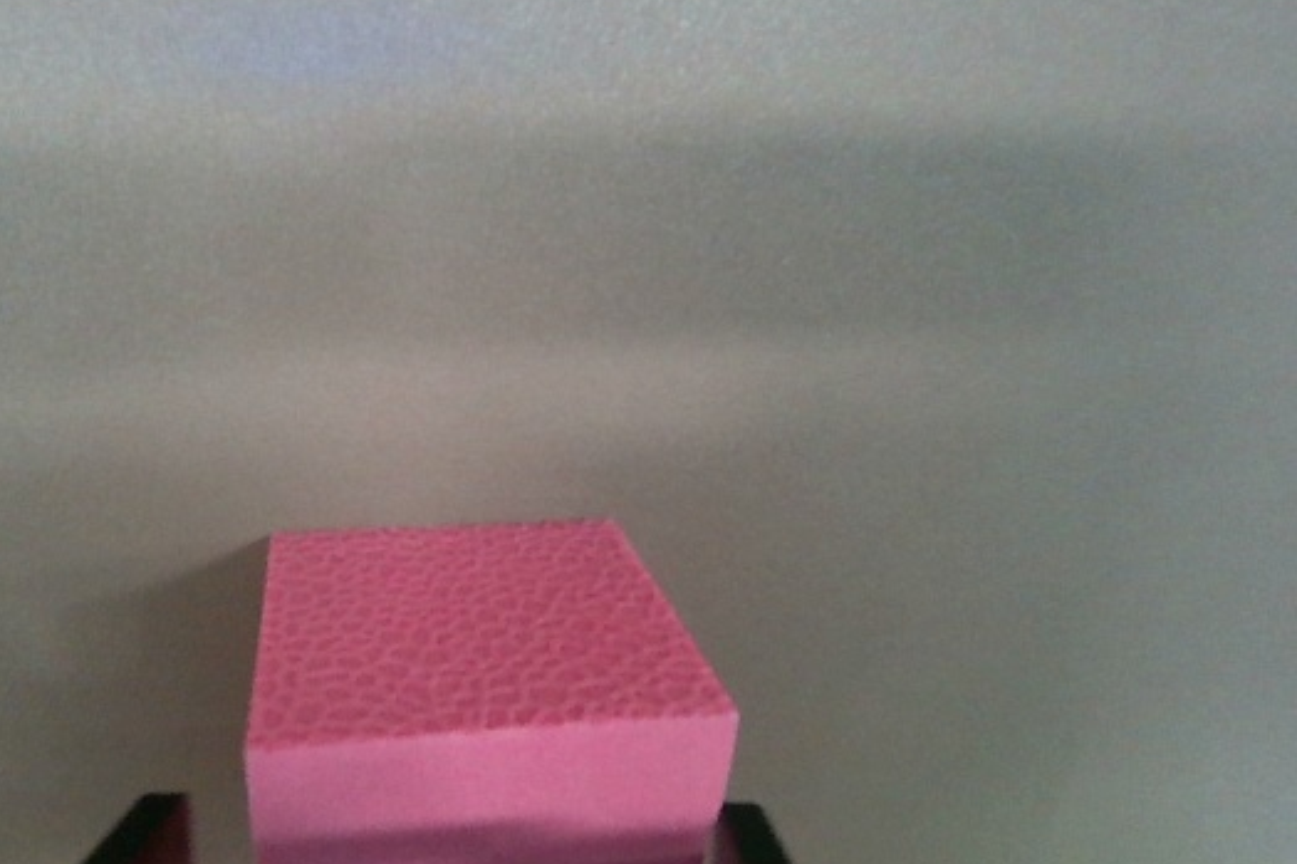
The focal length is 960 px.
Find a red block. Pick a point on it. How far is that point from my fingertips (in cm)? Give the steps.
Where the fingertips would meet: pixel (452, 856), depth ≈ 16.4 cm
Red block: pixel (491, 731), depth ≈ 11.5 cm
Ahead = object depth − fingertip depth = 11.5 − 16.4 = -4.9 cm
Right of the fingertips ≈ 0.8 cm
Down from the fingertips ≈ -3.4 cm
Distance = √(ahead² + right² + down²) = √((-4.9)² + 0.8² + (-3.4)²) = 6.0 cm
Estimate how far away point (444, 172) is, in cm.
14.2
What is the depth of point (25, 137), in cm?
13.1
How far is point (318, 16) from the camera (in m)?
0.13
